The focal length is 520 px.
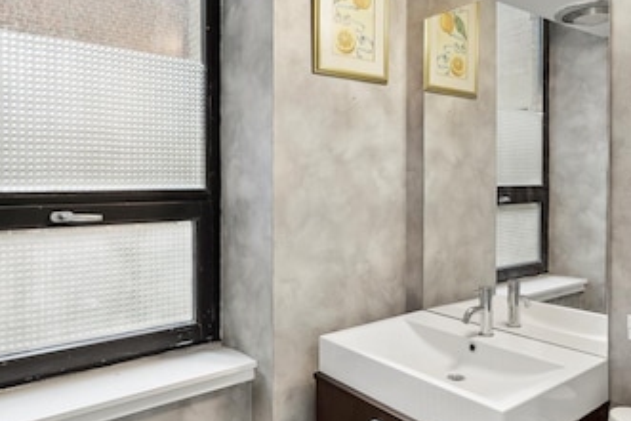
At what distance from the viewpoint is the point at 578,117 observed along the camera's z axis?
1.57 m

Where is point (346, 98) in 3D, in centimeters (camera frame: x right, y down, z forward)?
(12, -43, 197)

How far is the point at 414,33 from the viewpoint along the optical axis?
213 centimetres

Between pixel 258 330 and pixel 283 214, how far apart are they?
0.43 meters

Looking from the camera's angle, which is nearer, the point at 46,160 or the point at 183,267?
the point at 46,160

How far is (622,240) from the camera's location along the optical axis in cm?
146

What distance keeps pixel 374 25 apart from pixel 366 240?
2.80 feet

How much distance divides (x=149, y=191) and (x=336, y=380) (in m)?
0.93

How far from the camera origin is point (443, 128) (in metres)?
2.04

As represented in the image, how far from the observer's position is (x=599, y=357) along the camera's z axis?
1528 millimetres

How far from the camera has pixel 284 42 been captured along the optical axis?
1791 mm

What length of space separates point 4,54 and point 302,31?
934mm

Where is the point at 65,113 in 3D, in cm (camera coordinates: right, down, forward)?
(-80, -32, 171)

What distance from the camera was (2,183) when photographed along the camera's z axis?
1618mm

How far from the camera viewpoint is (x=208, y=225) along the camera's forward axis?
204 cm

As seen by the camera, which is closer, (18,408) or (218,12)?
(18,408)

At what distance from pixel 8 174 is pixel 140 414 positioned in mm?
856

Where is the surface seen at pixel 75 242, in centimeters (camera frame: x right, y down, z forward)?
(-79, 10, 176)

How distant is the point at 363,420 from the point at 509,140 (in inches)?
41.8

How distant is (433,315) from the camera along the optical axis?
2055 mm
